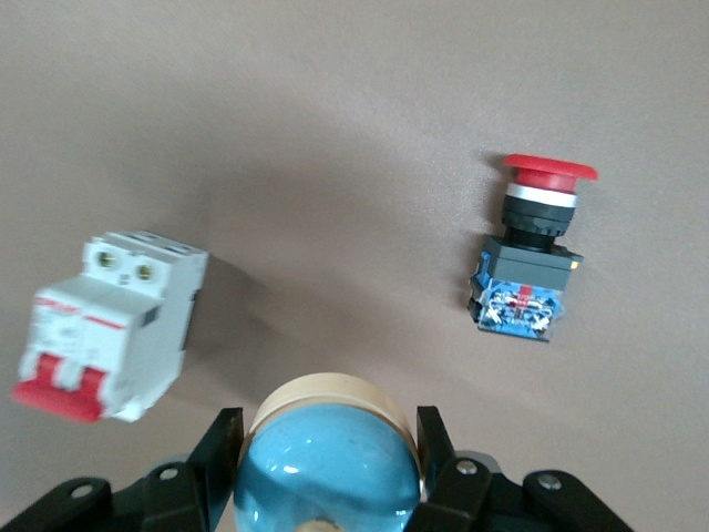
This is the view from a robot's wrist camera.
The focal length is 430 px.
Q1. The bell at (x=330, y=459) or pixel (x=349, y=84), farther from camera?
A1. That would be pixel (x=349, y=84).

Q2. Judge whether pixel (x=356, y=317) lies more than 300 mm away from the camera. Return a boolean.
A2. False

Q3. Please verify whether the lens is less than 400 mm from pixel (x=459, y=334). Return a boolean.
A3. True

